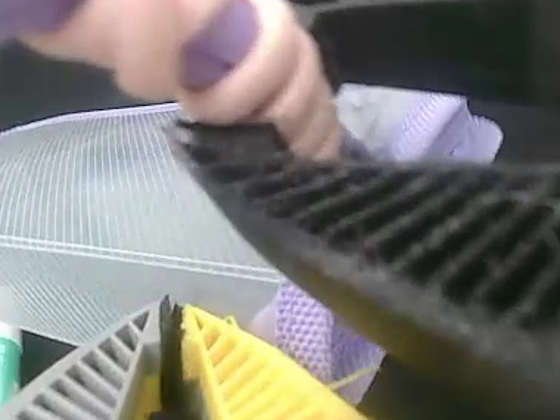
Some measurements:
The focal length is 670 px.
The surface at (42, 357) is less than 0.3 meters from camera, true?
yep
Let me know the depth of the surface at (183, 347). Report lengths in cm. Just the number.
11.8
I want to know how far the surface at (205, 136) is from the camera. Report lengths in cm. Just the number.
7.9
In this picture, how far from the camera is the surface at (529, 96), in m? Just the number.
0.085
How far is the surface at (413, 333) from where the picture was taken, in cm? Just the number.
6.1
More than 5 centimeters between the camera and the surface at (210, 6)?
yep
